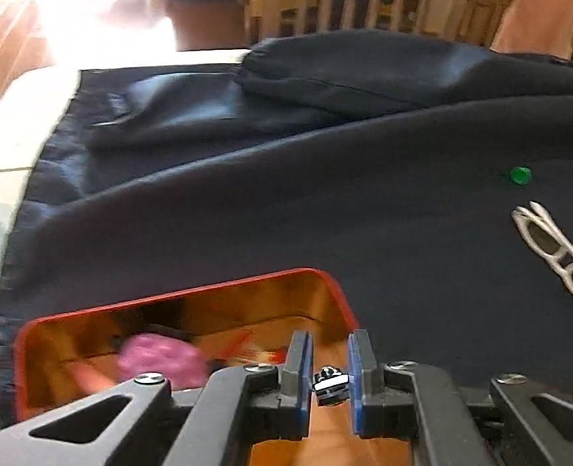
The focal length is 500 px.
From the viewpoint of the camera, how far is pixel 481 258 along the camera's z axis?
0.389m

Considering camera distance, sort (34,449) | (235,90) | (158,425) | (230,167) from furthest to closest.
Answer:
(235,90)
(230,167)
(158,425)
(34,449)

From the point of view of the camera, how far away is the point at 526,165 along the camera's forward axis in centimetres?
46.6

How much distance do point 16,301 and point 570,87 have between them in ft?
1.917

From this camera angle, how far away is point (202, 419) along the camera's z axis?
0.267 ft

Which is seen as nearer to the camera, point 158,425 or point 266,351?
point 158,425

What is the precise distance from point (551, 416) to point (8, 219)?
40.4 centimetres

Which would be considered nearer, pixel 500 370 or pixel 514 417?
pixel 514 417

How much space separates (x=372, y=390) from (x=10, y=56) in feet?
7.879

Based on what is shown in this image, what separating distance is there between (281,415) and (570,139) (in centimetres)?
51.3

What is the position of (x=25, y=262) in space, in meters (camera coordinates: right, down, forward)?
(-0.193, 0.022, 0.332)

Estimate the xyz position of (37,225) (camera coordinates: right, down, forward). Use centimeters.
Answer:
(-19.0, -0.5, 34.6)

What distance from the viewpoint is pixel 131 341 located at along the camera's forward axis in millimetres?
261

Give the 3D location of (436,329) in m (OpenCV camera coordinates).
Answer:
(0.107, 0.069, 0.341)

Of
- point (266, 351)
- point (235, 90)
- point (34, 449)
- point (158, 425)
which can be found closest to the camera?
point (34, 449)

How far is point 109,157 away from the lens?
0.422m

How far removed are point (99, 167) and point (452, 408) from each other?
39.5 centimetres

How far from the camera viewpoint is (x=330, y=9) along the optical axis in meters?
1.032

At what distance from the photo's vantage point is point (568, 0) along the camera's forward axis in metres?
0.914

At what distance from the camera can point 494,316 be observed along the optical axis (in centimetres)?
35.2

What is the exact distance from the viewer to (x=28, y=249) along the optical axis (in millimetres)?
337

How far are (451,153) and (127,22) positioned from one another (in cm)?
221.3

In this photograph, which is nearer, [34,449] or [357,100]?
[34,449]
